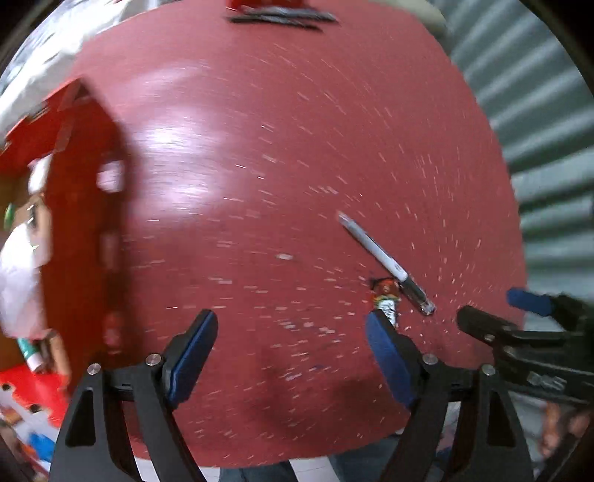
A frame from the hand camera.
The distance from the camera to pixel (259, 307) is 17cm.
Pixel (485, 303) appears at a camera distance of 20cm.
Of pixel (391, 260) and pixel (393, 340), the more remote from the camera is pixel (391, 260).
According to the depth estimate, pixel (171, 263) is 16cm from the camera.
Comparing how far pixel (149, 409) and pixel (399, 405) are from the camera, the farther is pixel (399, 405).
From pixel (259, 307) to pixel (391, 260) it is 11cm.
